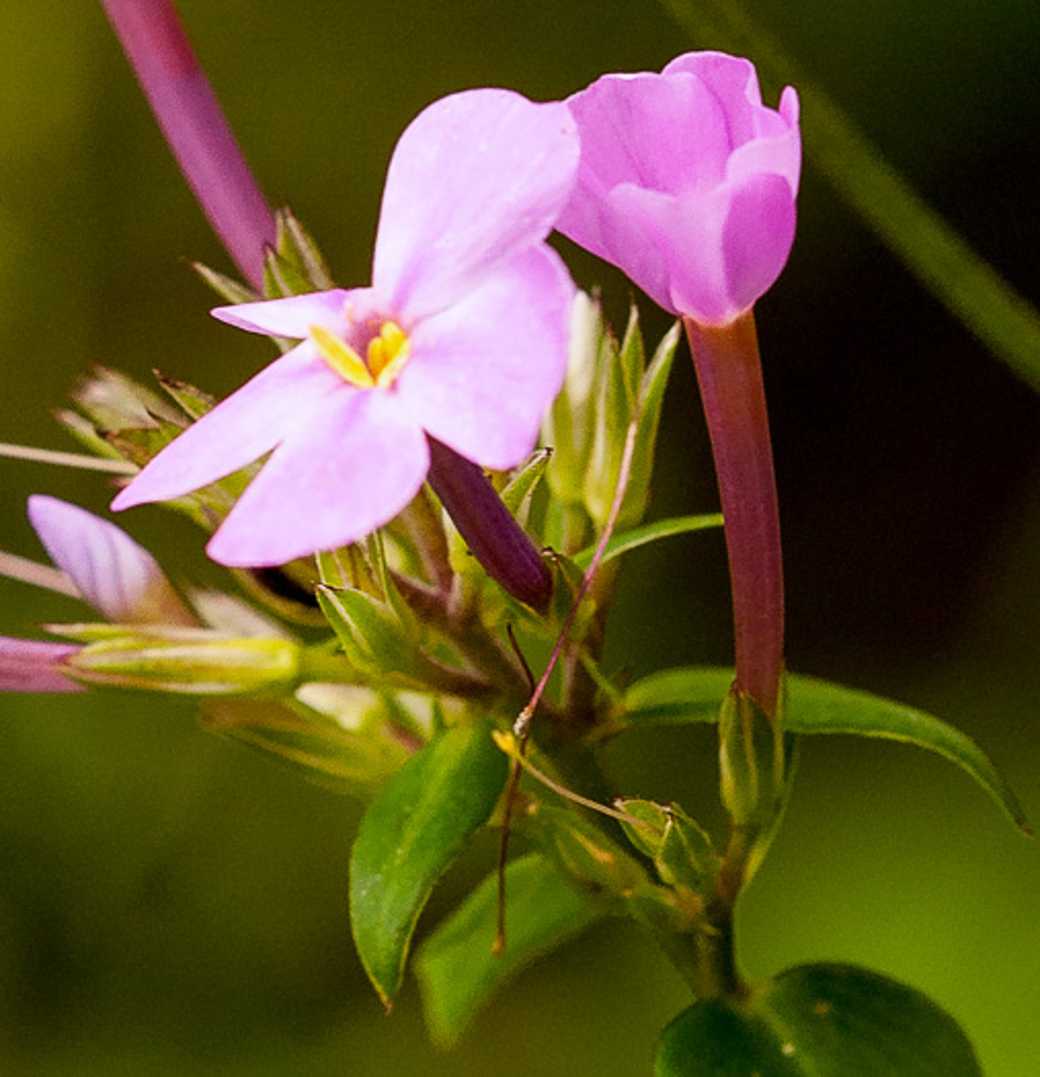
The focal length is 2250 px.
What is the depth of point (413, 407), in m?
0.102
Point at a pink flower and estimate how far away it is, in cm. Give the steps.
Pixel: (401, 341)
Edge pixels: (224, 563), (573, 124)
Apparent size = √((573 - 224)² + (563 - 124)²) = 561 px
Physical size ≈ 2.6 cm
Distance from the camera = focal length × physical size / apparent size = 2250 × 2.6 / 561 = 10.4 cm
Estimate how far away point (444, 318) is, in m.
0.106
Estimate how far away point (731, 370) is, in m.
0.121
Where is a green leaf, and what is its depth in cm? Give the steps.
Pixel: (819, 716)
Edge pixels: (634, 684), (1016, 799)
Apparent size = √((1016 - 634)² + (799 - 684)²) = 399 px
Physical size ≈ 2.5 cm
Distance from the camera = focal length × physical size / apparent size = 2250 × 2.5 / 399 = 14.1 cm
